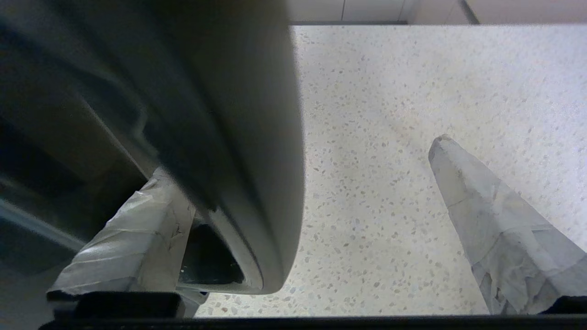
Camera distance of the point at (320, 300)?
Approx. 7 inches.
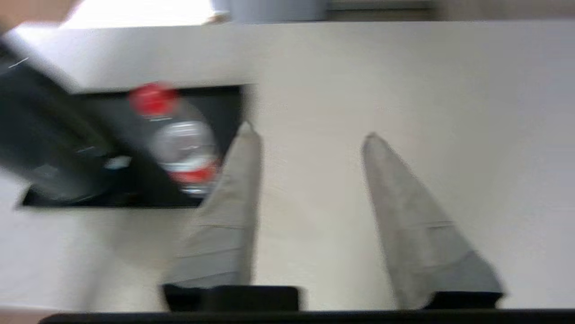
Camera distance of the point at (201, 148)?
Approx. 15 inches.
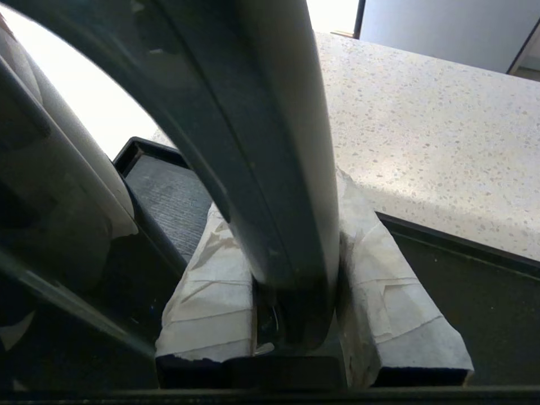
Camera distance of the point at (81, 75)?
Approx. 15 inches.
